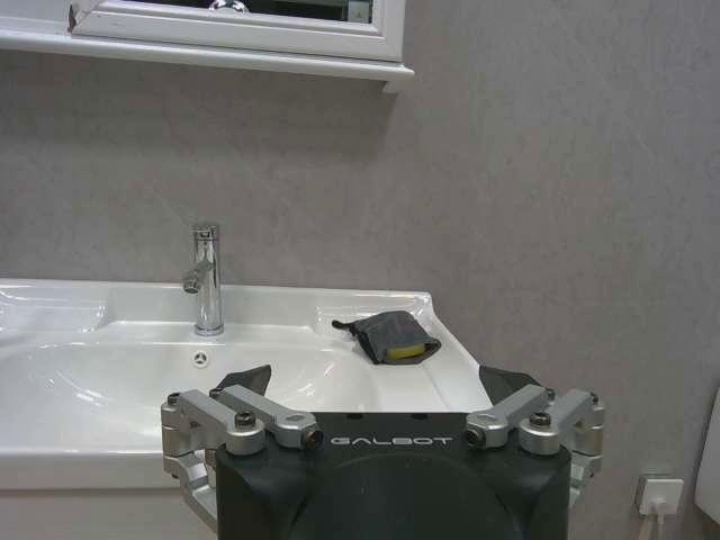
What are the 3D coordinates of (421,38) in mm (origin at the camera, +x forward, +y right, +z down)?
(772, 118, -414)

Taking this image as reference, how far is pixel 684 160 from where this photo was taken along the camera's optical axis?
2.828 feet

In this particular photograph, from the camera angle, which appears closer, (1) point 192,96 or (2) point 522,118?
(1) point 192,96

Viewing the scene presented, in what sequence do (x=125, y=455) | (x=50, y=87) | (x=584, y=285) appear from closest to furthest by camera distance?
(x=125, y=455), (x=50, y=87), (x=584, y=285)

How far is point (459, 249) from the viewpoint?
856 mm

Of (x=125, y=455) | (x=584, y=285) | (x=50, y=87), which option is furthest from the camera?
(x=584, y=285)

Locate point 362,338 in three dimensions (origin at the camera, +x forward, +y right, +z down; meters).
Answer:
(0.708, 0.013, 0.105)

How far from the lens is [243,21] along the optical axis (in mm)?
638

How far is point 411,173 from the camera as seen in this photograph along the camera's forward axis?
2.682ft

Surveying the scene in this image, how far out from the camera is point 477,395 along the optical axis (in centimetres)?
53.0

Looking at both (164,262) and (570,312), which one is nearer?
(164,262)

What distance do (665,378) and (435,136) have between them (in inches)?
28.71

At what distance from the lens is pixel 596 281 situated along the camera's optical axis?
89.4 cm

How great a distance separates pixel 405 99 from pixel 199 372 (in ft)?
1.940

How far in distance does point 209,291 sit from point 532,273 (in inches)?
24.29

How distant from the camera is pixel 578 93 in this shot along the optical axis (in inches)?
32.19

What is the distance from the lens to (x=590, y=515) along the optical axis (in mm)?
1002

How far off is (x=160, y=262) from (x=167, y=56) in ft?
1.149

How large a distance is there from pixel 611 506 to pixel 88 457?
110.0cm

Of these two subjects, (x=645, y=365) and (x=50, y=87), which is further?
(x=645, y=365)

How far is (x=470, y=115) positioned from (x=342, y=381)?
53.0 cm

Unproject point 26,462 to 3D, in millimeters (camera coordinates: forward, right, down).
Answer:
(365, -274, 159)

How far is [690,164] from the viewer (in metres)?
0.865
